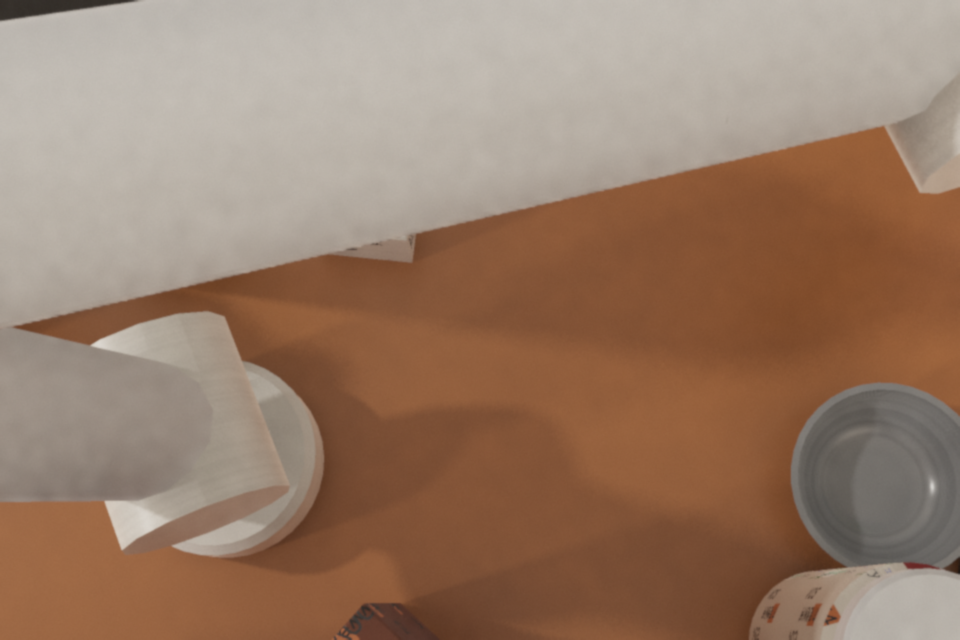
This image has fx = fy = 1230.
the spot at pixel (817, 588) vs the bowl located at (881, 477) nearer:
spot at pixel (817, 588)
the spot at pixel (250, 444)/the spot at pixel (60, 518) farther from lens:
spot at pixel (60, 518)
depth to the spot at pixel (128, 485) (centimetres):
39.3
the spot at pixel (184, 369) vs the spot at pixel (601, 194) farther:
spot at pixel (601, 194)
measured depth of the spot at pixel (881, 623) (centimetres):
39.9
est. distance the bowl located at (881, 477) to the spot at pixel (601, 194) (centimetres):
18.2
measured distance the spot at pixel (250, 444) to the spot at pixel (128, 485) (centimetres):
5.7
